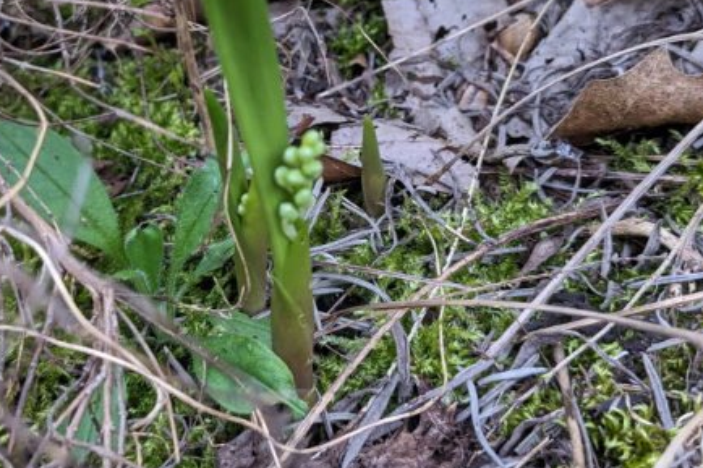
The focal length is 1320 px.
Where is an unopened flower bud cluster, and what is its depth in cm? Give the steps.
Pixel: (298, 178)
Endpoints: (287, 238), (311, 128)
Apparent span = √((311 − 287)² + (238 − 128)²) = 113 px
True span ≈ 2.2 cm
Depth = focal length × true span ÷ apparent span = 1320 × 2.2 ÷ 113 = 25.7 cm
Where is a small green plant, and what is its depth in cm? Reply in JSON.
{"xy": [237, 42], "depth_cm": 24.8}
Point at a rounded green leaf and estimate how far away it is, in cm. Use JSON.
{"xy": [55, 182], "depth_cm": 33.2}
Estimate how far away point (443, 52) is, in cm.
39.5
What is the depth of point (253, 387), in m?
0.29
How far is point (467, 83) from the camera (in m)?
0.39
